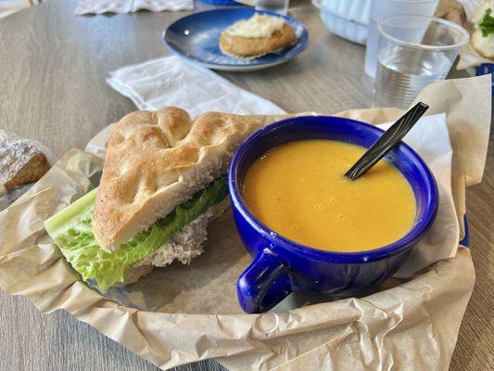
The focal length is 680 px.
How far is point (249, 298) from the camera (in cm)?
39.3
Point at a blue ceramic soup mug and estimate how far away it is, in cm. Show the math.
Location: (306, 261)
Edge pixels: (237, 292), (410, 147)
Span in the image = √((410 - 237)² + (292 - 147)²) = 226 px
Actual span ≈ 13.7 cm
Depth = focal length × actual span / span in the image = 680 × 13.7 / 226 = 41.2 cm
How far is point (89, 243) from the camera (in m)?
0.438
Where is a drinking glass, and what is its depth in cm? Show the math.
Location: (413, 57)
Edge pixels: (373, 104), (446, 20)
Span in the image = √((446 - 373)² + (104 - 20)²) = 111 px
Actual span ≈ 9.7 cm
Depth = focal length × actual span / span in the image = 680 × 9.7 / 111 = 59.4 cm
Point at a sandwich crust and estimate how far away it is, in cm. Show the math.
Location: (161, 166)
Edge pixels: (93, 220), (232, 114)
Span in the image = √((232 - 93)² + (220 - 114)²) = 175 px
Actual span ≈ 11.6 cm
Depth = focal length × actual span / span in the image = 680 × 11.6 / 175 = 45.1 cm
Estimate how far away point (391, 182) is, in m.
0.461
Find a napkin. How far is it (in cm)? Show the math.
Location: (184, 89)
Edge pixels: (110, 74), (283, 111)
Span in the image = √((283 - 110)² + (111 - 74)²) = 177 px
Actual span ≈ 16.5 cm
Depth = focal length × actual span / span in the image = 680 × 16.5 / 177 = 63.4 cm
